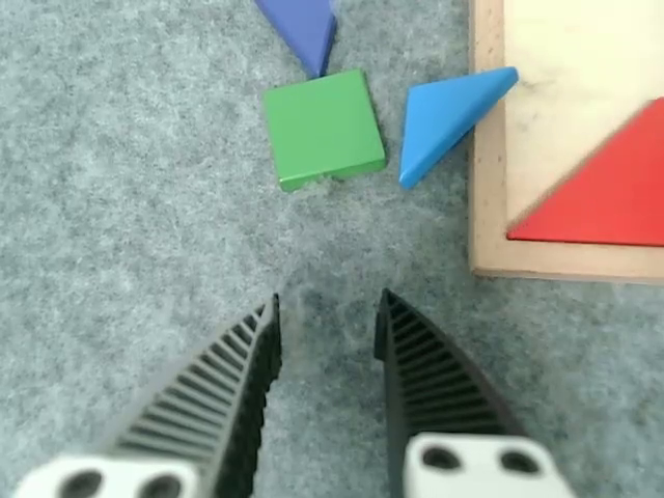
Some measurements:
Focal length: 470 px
The large red wooden triangle near (612, 201) stays put; if you carried the blue triangle near (446, 108) there, would you move it right or left across the image? Answer in JSON.
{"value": "right"}
To reach the blue triangle near (446, 108), which vertical direction in the picture must the large red wooden triangle near (612, 201) travel? Answer in JSON.
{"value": "up"}
The green square is the destination. Which way should the blue triangle near (446, 108) be pushed: left or right? Answer in JSON.
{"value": "left"}
